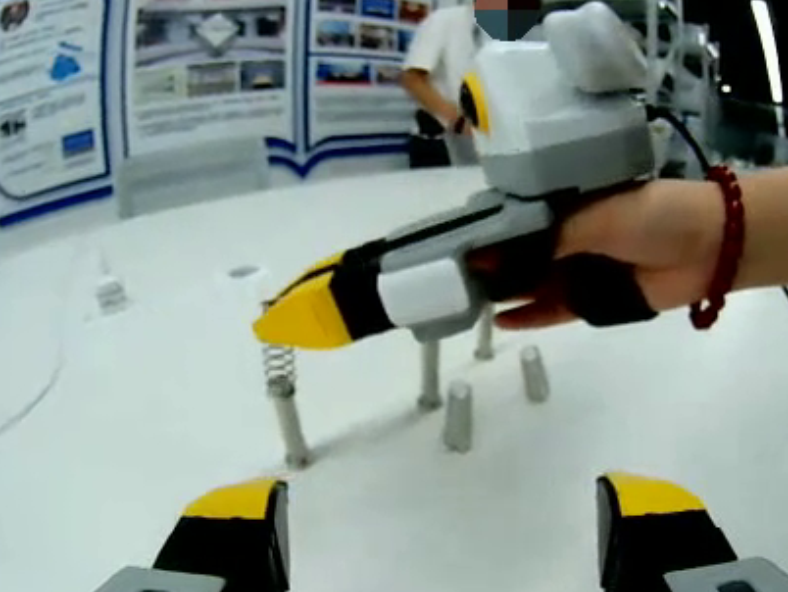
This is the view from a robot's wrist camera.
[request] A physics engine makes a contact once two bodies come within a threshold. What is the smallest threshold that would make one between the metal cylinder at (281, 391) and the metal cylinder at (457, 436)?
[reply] 7.8 centimeters.
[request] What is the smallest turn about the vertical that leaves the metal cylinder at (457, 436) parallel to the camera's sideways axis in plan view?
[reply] 82°.
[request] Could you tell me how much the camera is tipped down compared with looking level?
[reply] 24°.
